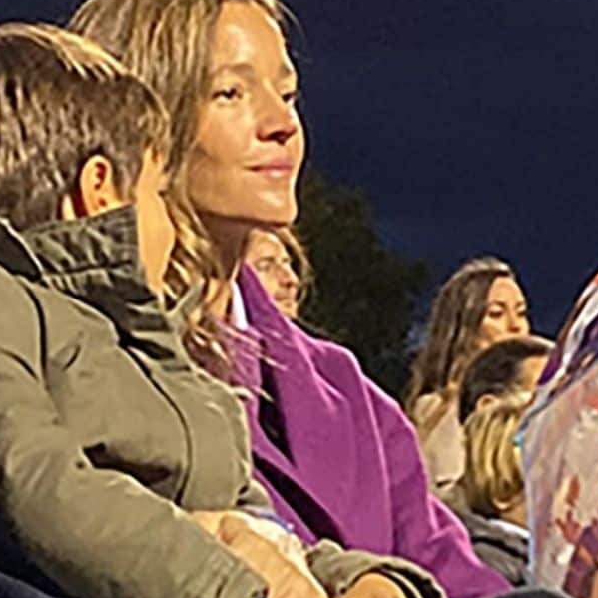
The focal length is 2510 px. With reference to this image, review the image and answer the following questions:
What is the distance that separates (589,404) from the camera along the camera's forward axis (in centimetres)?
367

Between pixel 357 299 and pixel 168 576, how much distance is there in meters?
17.0

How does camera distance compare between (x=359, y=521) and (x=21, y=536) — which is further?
(x=359, y=521)

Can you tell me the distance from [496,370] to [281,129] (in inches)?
126

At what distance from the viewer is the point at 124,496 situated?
2055mm

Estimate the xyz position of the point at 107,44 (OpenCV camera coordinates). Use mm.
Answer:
(-226, -300, 2961)

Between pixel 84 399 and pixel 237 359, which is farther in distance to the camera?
pixel 237 359

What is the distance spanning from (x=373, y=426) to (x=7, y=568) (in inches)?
40.2

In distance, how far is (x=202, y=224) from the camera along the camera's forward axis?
292 centimetres

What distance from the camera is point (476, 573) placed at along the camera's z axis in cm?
305

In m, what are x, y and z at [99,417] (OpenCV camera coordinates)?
(-0.17, 0.10, 2.16)

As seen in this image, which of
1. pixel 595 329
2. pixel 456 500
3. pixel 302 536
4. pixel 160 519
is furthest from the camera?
pixel 456 500

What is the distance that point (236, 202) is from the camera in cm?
289

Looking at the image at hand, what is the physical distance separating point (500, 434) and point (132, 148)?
2.97 m

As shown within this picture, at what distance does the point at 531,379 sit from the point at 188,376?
3.76m

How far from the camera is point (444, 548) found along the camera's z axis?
3053 mm

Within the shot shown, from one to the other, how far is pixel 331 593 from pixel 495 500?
289 centimetres

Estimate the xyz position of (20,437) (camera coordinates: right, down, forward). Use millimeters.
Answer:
(-229, 114, 2058)

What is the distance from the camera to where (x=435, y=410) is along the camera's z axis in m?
6.65

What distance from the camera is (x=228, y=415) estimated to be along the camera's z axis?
2295mm

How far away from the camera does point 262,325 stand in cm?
305

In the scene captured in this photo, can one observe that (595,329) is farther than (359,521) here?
Yes

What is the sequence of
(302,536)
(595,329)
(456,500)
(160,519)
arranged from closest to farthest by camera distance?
(160,519), (302,536), (595,329), (456,500)
